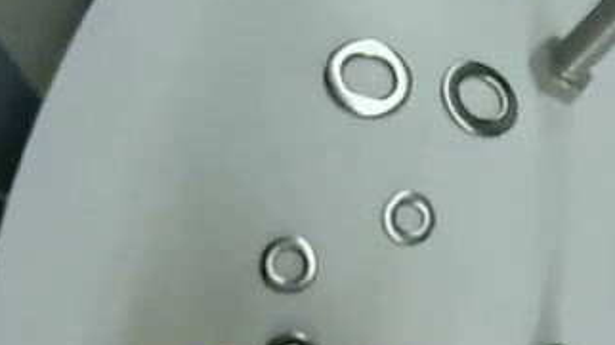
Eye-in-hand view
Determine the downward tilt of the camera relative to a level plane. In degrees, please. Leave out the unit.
71
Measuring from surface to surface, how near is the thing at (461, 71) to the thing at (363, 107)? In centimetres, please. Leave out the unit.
1.3
